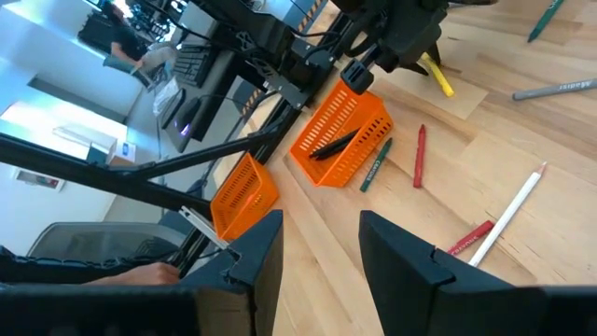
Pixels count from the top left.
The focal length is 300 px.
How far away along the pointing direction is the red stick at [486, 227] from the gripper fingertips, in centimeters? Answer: 17.1
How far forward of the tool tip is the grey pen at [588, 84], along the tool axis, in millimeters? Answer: 202
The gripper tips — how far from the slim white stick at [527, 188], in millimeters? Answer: 283
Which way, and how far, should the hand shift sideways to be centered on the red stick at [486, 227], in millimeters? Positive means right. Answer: 184
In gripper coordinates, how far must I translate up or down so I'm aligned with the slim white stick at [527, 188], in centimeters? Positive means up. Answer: -6.3
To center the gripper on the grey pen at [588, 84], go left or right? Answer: right
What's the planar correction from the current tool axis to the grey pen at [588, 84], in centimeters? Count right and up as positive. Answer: (26.8, 3.2)
